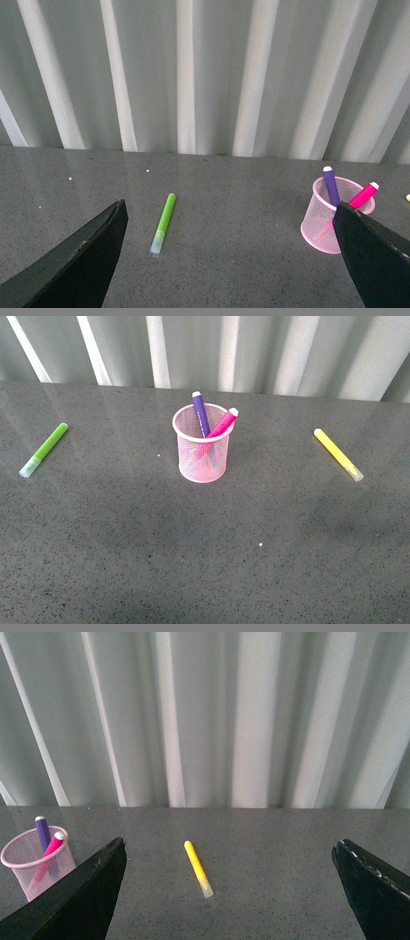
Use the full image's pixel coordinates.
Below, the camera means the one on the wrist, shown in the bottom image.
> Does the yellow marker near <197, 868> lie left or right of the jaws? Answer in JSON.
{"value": "left"}
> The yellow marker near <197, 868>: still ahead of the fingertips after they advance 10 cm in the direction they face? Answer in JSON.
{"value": true}
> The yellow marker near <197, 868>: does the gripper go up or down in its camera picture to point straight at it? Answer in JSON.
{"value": "down"}
